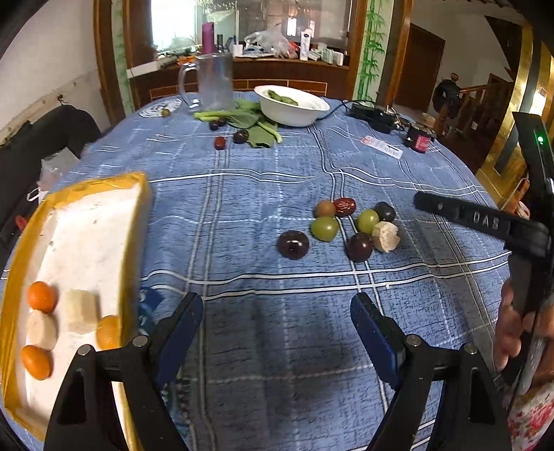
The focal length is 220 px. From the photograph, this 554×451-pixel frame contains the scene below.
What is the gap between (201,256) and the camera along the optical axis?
0.624 ft

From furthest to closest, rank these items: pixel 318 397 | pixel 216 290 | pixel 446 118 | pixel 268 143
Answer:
pixel 446 118, pixel 268 143, pixel 216 290, pixel 318 397

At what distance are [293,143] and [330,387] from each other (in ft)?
1.09

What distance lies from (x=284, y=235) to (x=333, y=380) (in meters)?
0.13

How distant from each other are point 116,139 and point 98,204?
9.60 inches

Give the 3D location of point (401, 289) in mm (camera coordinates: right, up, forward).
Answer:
(118, -59, 177)

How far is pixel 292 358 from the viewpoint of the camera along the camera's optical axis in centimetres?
13.6

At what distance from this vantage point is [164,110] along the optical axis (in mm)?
437

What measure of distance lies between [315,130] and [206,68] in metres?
0.26

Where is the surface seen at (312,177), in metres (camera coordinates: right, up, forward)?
(0.046, 0.063, 0.278)

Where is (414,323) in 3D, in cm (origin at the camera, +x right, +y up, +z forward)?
(12.3, -8.5, 15.3)

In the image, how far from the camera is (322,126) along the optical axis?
409 mm

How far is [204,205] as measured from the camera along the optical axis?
0.770 ft

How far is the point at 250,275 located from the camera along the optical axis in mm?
182

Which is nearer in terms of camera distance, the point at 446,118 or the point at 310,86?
the point at 310,86

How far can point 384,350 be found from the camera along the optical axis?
0.07 m

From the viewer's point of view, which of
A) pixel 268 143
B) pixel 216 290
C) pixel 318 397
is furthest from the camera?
pixel 268 143

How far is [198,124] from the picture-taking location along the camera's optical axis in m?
0.40

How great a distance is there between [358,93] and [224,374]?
4.587 ft

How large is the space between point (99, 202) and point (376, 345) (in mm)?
322

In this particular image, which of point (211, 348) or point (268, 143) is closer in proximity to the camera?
point (211, 348)

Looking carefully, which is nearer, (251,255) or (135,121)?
(251,255)

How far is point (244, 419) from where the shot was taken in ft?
0.31
